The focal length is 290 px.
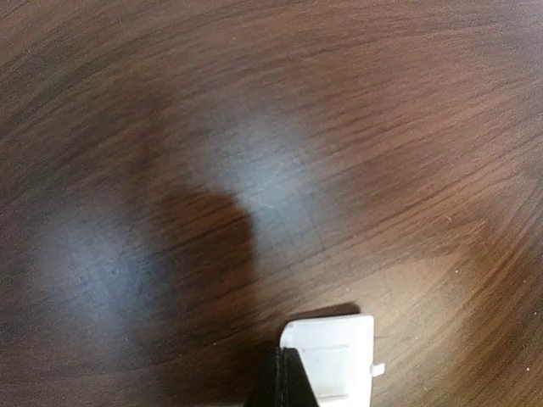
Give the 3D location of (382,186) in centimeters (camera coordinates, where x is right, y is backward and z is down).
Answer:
(4.0, -10.6, -1.0)

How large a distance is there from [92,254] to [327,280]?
0.289 feet

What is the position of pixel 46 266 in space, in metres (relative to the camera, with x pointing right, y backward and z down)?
(-0.092, -0.086, 0.022)

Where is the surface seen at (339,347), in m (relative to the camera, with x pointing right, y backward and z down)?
(0.023, -0.098, 0.051)

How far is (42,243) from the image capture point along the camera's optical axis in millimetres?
86

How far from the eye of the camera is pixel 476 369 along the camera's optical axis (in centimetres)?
11.3

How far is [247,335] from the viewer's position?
97 mm

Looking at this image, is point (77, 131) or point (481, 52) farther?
point (481, 52)

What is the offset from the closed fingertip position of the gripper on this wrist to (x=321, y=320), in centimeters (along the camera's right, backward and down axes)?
(1.4, -0.6, -1.3)

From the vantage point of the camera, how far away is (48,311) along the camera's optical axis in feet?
0.279

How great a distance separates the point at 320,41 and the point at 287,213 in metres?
0.073

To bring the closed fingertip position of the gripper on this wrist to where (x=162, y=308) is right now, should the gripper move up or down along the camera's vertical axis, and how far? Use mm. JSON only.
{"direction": "up", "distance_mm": 19}

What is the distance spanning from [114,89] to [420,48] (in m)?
0.138

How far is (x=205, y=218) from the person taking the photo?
96 millimetres

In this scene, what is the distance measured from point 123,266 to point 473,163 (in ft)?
0.513

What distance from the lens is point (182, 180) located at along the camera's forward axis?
3.74 inches

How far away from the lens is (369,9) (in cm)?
10.8

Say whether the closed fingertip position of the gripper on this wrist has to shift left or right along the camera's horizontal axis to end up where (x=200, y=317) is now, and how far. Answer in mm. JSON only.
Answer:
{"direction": "left", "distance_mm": 29}

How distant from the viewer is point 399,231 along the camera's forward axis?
0.348 ft

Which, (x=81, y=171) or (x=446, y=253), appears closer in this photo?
(x=81, y=171)

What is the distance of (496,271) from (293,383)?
0.385 feet

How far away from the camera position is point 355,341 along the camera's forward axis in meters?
0.098

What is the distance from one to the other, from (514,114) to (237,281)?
0.174m

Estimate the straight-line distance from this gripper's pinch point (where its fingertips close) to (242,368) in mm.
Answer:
16
